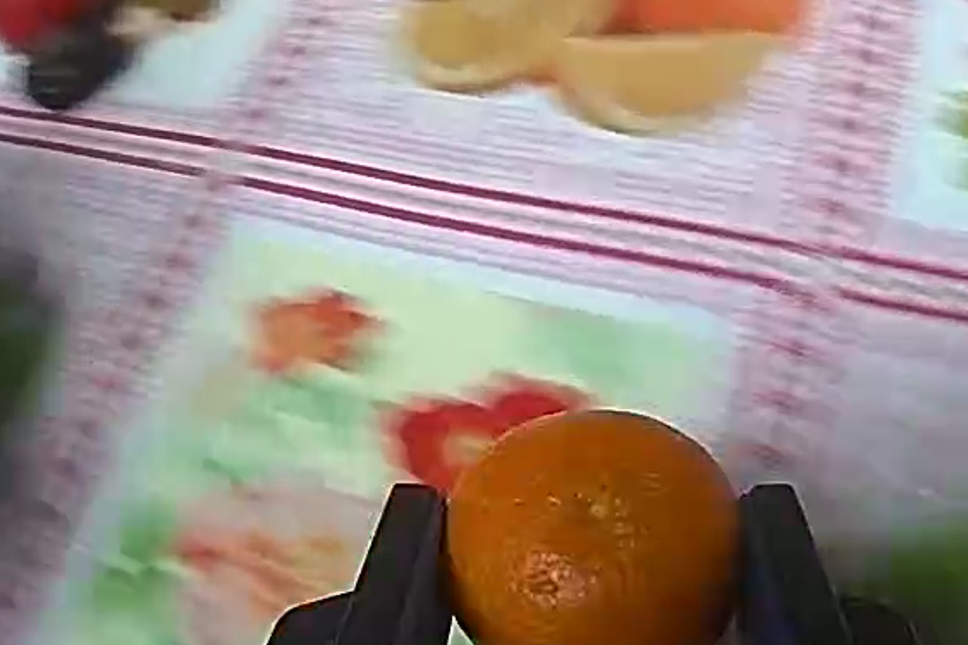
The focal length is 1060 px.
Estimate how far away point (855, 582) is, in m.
0.147
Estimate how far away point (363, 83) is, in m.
0.219
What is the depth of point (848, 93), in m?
0.196
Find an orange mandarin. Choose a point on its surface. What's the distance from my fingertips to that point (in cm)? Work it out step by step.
Where the fingertips would meet: pixel (589, 533), depth: about 12.9 cm
Orange mandarin: pixel (594, 554), depth: about 10.2 cm
Forward = object depth - fingertip depth = 10.2 - 12.9 = -2.7 cm
Right of the fingertips: about 0.0 cm
Down from the fingertips: about -0.5 cm
Distance = sqrt(forward^2 + right^2 + down^2) = sqrt((-2.7)^2 + 0.0^2 + (-0.5)^2) = 2.7 cm
